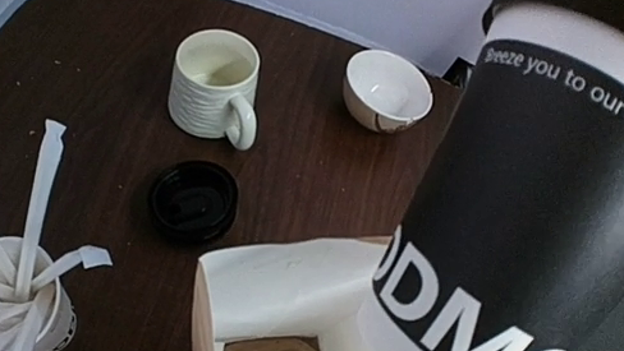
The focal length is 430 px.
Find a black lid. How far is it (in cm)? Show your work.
Position in the image: (193, 198)
Opposite edges: (148, 201), (235, 201)
Size in pixels = 235 − 148 = 87 px
Actual size ≈ 8.5 cm
Depth = focal length × actual size / size in pixels = 430 × 8.5 / 87 = 42.0 cm
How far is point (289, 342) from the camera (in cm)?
37.6
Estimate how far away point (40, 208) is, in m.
0.248
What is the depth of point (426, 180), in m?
0.115
